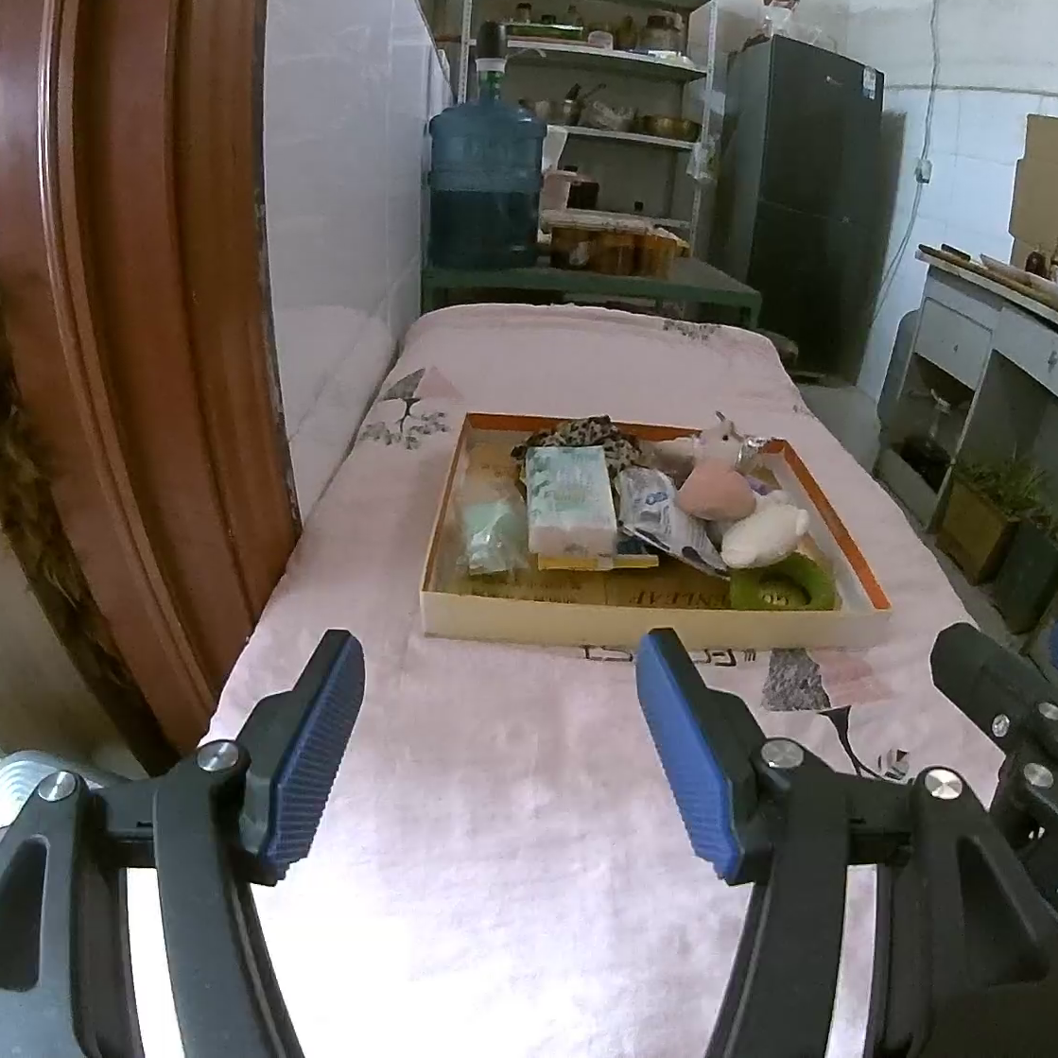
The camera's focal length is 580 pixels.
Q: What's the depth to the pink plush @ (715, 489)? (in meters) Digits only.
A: 0.349
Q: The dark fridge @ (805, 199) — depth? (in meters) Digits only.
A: 1.922
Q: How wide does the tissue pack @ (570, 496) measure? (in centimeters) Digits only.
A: 5.3
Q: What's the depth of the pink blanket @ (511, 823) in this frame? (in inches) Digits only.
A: 9.0
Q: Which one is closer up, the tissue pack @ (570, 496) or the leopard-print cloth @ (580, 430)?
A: tissue pack
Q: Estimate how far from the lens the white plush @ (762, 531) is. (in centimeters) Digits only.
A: 33.5
